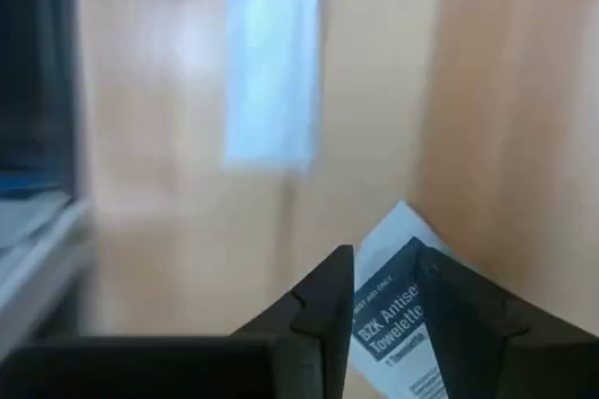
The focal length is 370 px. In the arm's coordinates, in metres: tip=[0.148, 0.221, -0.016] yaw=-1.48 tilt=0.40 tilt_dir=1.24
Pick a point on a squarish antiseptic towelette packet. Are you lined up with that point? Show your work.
Squarish antiseptic towelette packet: at (399, 315)
Going straight down, the gripper lands at: (389, 260)
Error right in the image ≈ 0.006 m
Error up in the image ≈ -0.013 m
Image right, in the arm's axes = (cos(yaw), sin(yaw)) = (cos(-1.48), sin(-1.48)) = (0.091, -0.996)
Image up, in the arm's axes = (-sin(yaw), cos(yaw)) = (0.996, 0.091)
Move = error right * image right + error up * image up = 0.006 * (0.091, -0.996) + (-0.013) * (0.996, 0.091) = (-0.012, -0.007) m
Goal = tip + move = (0.148, 0.221) + (-0.012, -0.007) = (0.136, 0.214) m
Distance to move = sqrt((-0.012)^2 + (-0.007)^2) = 0.014 m
Lined up (within 0.02 m)? 0.014 < 0.02, so yes
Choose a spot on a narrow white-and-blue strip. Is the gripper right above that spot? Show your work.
Narrow white-and-blue strip: at (271, 77)
Going straight down, the gripper lands at: (389, 260)
Error right in the image ≈ -0.032 m
Error up in the image ≈ 0.053 m
Image right, in the arm's axes = (cos(yaw), sin(yaw)) = (cos(-1.48), sin(-1.48)) = (0.091, -0.996)
Image up, in the arm's axes = (-sin(yaw), cos(yaw)) = (0.996, 0.091)
Move = error right * image right + error up * image up = -0.032 * (0.091, -0.996) + 0.053 * (0.996, 0.091) = (0.050, 0.037) m
Goal = tip + move = (0.148, 0.221) + (0.050, 0.037) = (0.198, 0.258) m
Distance to move = sqrt(0.050^2 + 0.037^2) = 0.062 m
Lined up (within 0.02 m)? 0.062 >= 0.02, so no
